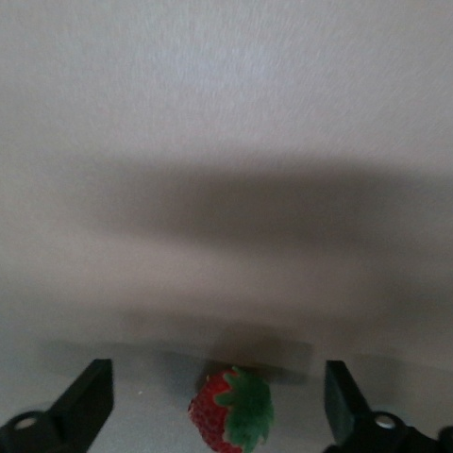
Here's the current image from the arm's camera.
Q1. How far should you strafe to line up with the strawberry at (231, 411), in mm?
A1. right 6 mm

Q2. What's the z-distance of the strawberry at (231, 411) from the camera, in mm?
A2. approx. 138 mm

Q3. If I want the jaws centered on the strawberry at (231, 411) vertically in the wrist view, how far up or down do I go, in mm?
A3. down 4 mm

